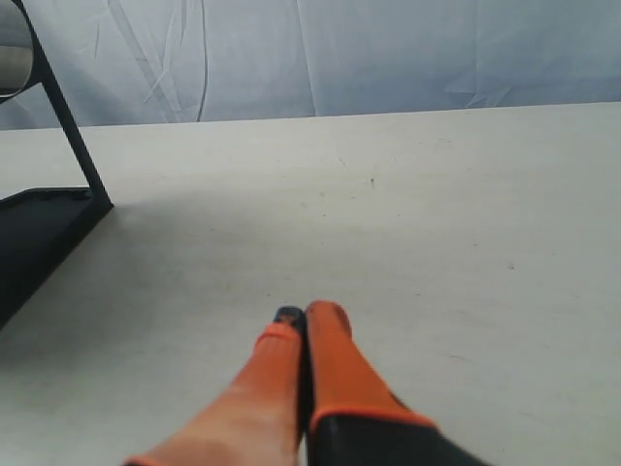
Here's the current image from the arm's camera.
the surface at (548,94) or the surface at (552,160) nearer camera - the surface at (552,160)
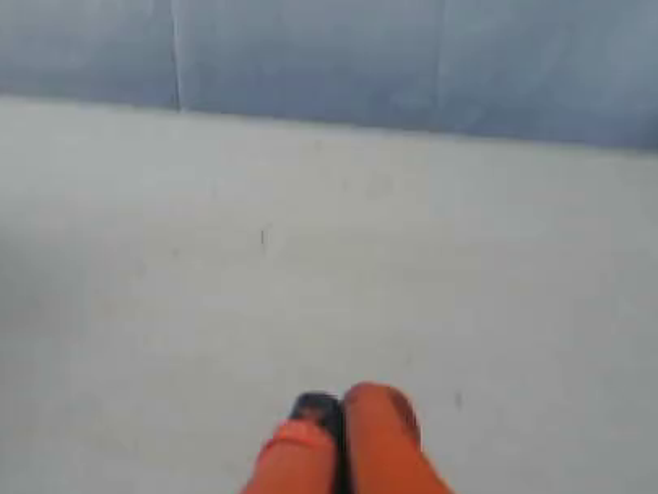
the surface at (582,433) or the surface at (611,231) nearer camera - the surface at (582,433)
